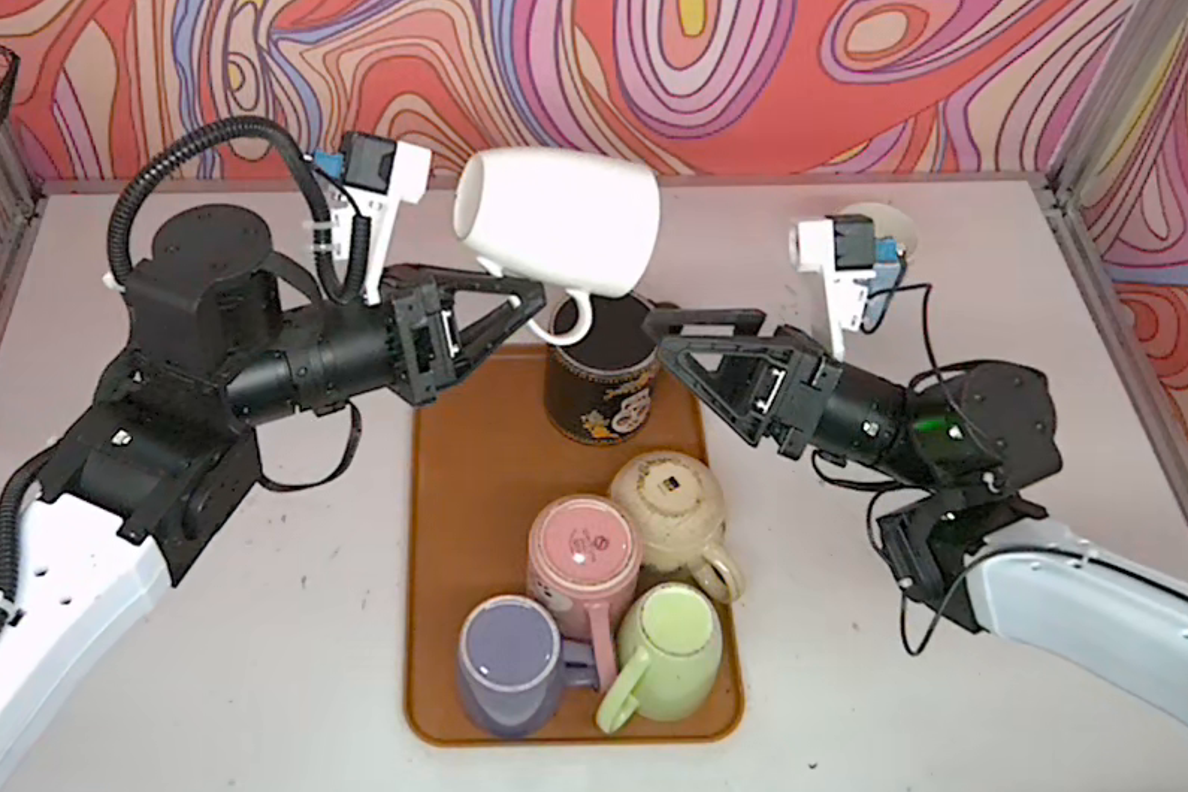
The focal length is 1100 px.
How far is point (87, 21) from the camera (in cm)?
110.1
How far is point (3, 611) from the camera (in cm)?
46.4
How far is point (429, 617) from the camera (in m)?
0.91
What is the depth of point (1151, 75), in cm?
112.5
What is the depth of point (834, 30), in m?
1.13
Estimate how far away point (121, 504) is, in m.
0.50
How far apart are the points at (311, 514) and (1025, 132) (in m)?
0.89
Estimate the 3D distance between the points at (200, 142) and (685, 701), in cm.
59.0
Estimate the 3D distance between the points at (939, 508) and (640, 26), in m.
0.63
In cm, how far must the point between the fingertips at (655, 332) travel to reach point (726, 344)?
5.8
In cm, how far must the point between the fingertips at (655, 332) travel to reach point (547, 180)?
12.7
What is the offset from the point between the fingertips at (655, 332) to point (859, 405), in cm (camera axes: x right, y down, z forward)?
12.1, 4.4, -2.0
